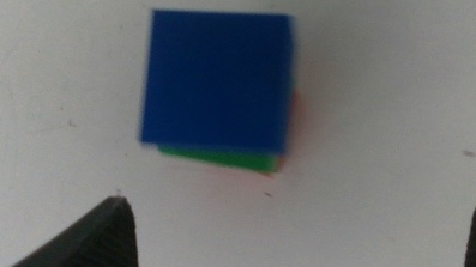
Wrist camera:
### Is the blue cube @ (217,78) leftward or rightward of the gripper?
left

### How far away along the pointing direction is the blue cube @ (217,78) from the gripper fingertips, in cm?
8.5

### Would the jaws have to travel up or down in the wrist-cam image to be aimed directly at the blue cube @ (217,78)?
up

